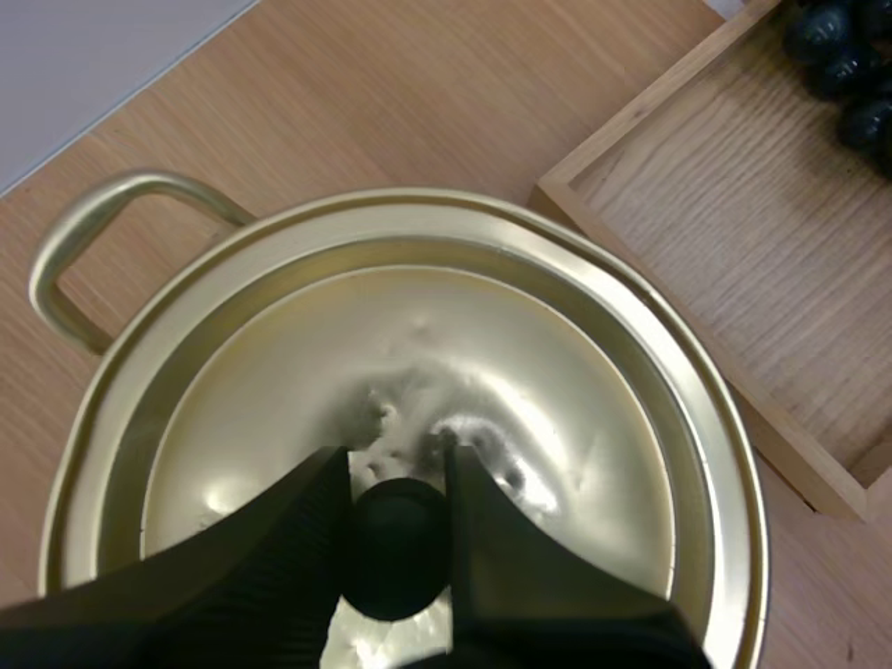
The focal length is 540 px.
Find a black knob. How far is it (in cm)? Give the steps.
Location: (397, 551)
Edges: (396, 478), (396, 620)
Size in pixels = 620 - 478 = 142 px
True size ≈ 2.8 cm
Distance from the camera = focal length * true size / size in pixels = 540 * 2.8 / 142 = 10.6 cm
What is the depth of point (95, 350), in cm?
13.7
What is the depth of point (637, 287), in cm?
13.8
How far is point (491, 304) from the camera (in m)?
0.143
